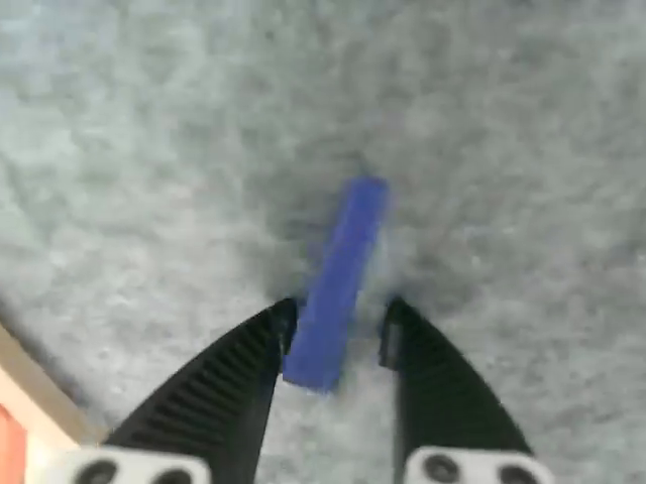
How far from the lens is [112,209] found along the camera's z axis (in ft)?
0.36

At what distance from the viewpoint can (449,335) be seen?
11.9 centimetres

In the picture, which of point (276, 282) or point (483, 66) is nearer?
point (483, 66)

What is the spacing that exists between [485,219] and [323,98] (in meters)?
0.04

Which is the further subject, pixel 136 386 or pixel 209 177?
pixel 136 386

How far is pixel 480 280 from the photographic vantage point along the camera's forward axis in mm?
111

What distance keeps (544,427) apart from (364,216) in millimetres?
86

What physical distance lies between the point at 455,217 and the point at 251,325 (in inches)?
2.10

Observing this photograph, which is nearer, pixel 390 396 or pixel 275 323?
pixel 275 323

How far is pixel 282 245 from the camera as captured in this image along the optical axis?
11.0cm

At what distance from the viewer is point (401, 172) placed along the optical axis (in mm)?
100

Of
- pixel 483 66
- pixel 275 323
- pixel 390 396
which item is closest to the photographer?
pixel 483 66

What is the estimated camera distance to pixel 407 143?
0.10 metres

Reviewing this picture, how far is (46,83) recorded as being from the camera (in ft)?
0.32

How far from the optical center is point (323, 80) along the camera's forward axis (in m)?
0.09

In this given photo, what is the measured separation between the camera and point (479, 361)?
122 mm

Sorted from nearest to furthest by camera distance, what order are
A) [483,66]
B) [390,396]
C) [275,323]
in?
1. [483,66]
2. [275,323]
3. [390,396]

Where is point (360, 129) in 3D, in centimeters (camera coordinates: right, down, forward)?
(0.9, -2.2, 9.6)

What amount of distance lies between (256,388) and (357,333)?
0.117 feet

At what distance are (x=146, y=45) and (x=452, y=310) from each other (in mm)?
91

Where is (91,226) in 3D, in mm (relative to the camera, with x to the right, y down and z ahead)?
(-55, -2, 111)

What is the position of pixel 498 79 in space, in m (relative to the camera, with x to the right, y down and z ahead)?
(0.035, -0.031, 0.090)
